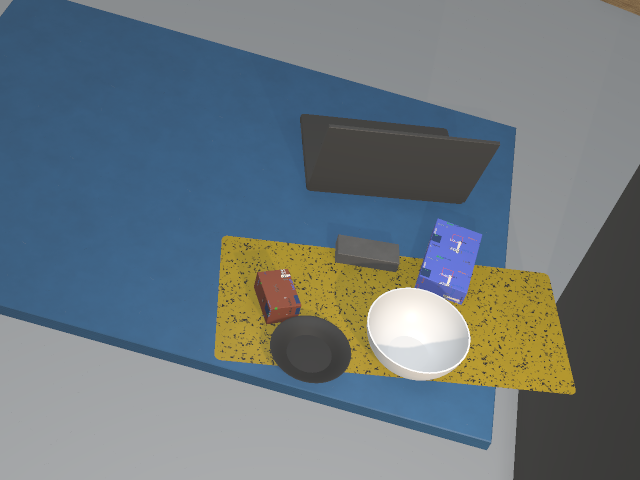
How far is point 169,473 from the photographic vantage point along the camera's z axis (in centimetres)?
246.0

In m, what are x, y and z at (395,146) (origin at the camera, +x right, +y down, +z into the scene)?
(0.147, -0.182, 1.898)

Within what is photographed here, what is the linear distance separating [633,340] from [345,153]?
0.73 m

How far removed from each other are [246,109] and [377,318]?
2.074ft

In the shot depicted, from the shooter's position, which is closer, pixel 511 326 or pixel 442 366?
pixel 442 366

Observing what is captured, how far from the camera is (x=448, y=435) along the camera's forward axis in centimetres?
170.5

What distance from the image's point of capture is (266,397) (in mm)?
2668

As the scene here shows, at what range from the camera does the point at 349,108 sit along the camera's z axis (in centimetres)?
223.1

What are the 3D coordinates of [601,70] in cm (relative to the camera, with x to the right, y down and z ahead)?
(117.6, -70.8, 407.1)

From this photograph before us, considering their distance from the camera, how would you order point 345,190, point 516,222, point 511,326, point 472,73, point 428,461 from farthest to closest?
point 472,73 → point 516,222 → point 428,461 → point 345,190 → point 511,326

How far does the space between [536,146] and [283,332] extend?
7.054 feet

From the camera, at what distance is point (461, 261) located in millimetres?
1922

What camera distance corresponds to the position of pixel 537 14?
4.27 metres

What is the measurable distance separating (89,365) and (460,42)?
215.8 cm

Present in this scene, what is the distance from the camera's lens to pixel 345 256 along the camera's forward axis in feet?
6.20

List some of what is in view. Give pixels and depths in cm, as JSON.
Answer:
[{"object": "plate", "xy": [310, 349], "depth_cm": 174.6}, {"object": "box", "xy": [277, 295], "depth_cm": 176.1}]

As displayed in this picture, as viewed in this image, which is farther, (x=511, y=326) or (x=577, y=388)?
(x=577, y=388)

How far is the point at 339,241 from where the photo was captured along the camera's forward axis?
6.250 feet
